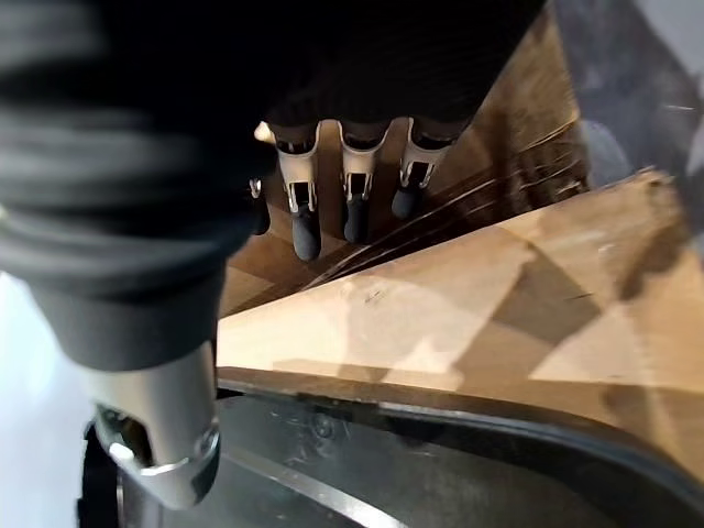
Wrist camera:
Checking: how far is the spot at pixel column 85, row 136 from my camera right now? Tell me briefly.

The distance from the camera to the spot at pixel column 85, row 136 is 0.051 m.

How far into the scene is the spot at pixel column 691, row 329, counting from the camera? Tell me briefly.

The distance from the camera to the spot at pixel column 691, row 329 is 0.115 m.

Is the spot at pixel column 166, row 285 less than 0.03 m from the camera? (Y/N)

N

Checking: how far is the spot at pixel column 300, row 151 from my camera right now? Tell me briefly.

Looking through the camera, the spot at pixel column 300, row 151 is about 0.143 m away.

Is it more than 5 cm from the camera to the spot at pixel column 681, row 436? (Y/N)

Y

